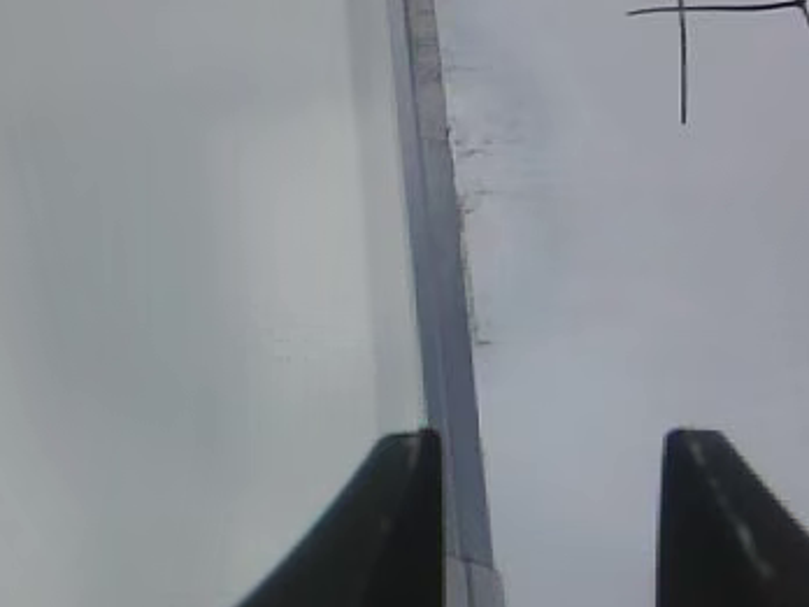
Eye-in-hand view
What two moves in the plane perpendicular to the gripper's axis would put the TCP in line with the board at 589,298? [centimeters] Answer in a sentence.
Move 1.5 centimetres to the right and 8.8 centimetres down.

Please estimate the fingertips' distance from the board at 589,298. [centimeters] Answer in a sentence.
It measures 26.3 centimetres.

